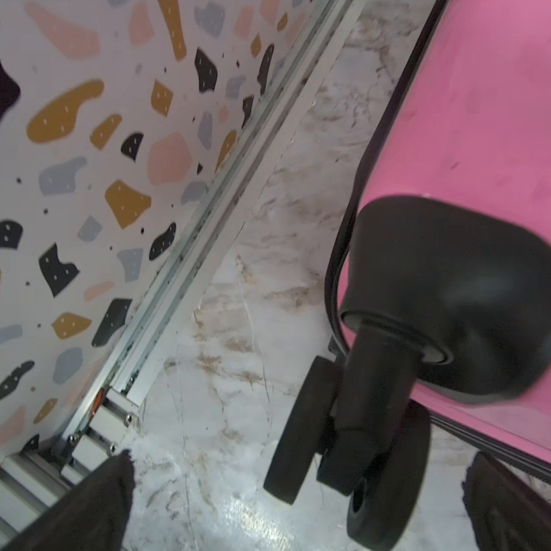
what sideways move puts the gripper in line with the wheel at (383, 499)?
A: right by 0.027m
B: left by 0.027m
A: right by 0.027m
Point the gripper at the wheel at (383, 499): going by the camera picture, up or down?
A: down
B: up
A: down
